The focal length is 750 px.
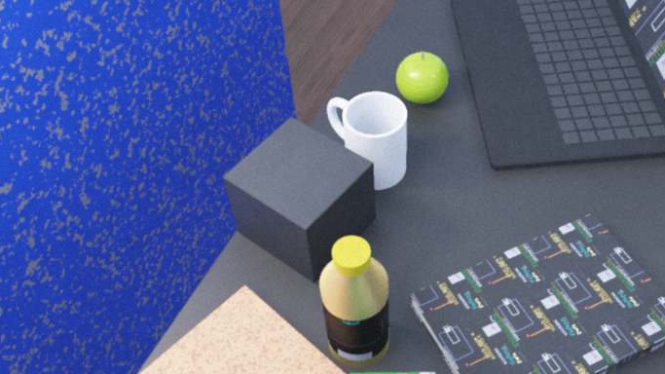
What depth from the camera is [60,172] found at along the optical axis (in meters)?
1.010

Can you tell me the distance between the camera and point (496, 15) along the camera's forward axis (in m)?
0.967

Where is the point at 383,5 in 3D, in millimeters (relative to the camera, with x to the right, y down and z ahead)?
(140, -502, 2078)

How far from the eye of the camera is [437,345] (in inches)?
27.08

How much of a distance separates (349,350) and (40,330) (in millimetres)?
607

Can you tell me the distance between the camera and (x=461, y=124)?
34.07 inches

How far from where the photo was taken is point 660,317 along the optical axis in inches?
26.50

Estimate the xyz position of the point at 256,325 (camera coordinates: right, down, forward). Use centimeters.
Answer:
(-7.0, 12.8, 69.0)

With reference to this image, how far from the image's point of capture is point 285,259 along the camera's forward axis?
74.9 centimetres

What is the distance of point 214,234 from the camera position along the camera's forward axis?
58.01 inches

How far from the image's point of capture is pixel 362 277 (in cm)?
59.2

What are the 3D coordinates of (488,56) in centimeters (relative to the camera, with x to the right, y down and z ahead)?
(19.0, -15.9, 91.8)

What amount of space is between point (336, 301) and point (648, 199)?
0.378 m

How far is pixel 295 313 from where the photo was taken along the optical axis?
721 millimetres

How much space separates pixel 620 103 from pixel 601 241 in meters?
0.202
